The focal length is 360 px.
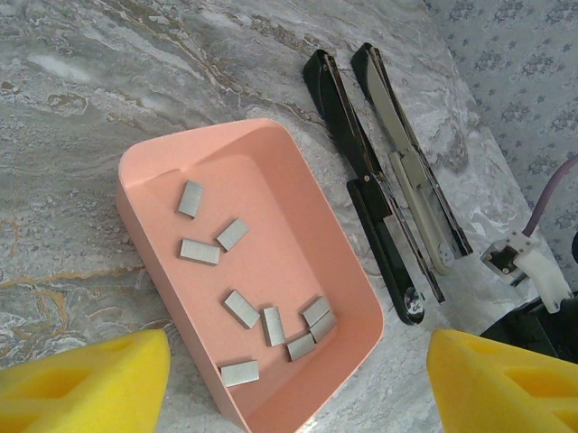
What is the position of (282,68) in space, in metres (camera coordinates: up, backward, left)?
(0.151, -0.357, 0.011)

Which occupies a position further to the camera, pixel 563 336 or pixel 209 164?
pixel 563 336

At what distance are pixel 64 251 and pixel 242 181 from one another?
0.129m

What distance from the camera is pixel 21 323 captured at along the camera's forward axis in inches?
6.78

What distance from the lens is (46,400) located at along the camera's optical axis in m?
0.059

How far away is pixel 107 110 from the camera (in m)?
0.234

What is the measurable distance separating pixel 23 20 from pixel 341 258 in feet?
0.863

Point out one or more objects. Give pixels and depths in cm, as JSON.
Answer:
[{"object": "opened stapler", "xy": [361, 171], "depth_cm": 34.3}, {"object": "tray", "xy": [180, 149], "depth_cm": 22.4}]

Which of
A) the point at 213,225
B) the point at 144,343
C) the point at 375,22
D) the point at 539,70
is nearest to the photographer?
the point at 144,343

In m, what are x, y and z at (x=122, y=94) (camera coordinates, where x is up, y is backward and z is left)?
(0.086, -0.245, 0.119)

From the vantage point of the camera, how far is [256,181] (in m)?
0.286

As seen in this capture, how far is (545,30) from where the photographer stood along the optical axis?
620mm

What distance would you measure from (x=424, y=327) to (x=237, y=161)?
24.4 cm

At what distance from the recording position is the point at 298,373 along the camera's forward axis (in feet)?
0.814

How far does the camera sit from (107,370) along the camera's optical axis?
6.8 centimetres

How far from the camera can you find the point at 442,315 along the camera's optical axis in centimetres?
37.8

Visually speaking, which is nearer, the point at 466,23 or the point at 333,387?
the point at 333,387

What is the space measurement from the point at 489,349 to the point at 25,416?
0.088 meters
